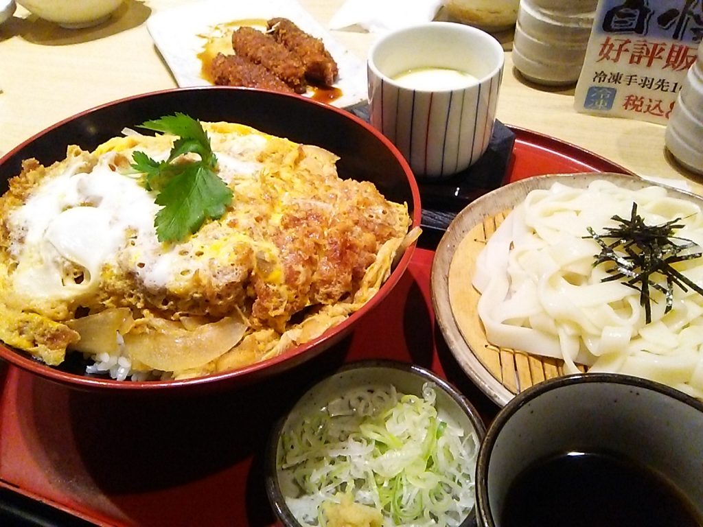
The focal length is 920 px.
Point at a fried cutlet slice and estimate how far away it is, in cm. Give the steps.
Pixel: (244, 74)
Edge pixels: (211, 64), (292, 88)
Size in the image = sqrt((292 - 211)^2 + (88 - 64)^2) = 84 px
Real size ≈ 6.1 cm
Distance = focal length * real size / size in the image = 920 * 6.1 / 84 = 66.8 cm
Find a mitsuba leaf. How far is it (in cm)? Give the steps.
Pixel: (189, 202)
Edge pixels: (156, 235), (217, 176)
Size in the image = sqrt((217 - 156)^2 + (235 - 176)^2) = 85 px
Real size ≈ 3.9 cm
Distance = focal length * real size / size in the image = 920 * 3.9 / 85 = 42.2 cm
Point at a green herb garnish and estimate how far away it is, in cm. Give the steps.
Pixel: (183, 180)
Edge pixels: (176, 112), (191, 233)
Size in the image = sqrt((191 - 176)^2 + (233 - 112)^2) = 122 px
Real size ≈ 5.7 cm
Distance = focal length * real size / size in the image = 920 * 5.7 / 122 = 43.0 cm
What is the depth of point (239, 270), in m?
0.406
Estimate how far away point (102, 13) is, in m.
0.758
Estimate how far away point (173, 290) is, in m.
0.403
